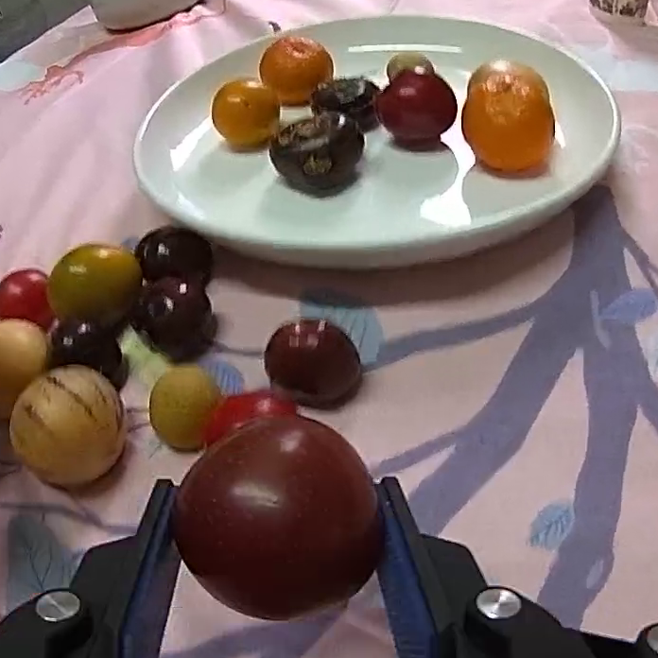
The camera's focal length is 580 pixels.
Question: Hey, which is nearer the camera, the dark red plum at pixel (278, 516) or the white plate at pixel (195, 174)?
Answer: The dark red plum.

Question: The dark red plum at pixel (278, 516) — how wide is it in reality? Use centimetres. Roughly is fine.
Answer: 4 cm.

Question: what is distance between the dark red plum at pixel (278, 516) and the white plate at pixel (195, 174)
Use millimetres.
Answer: 241 mm.

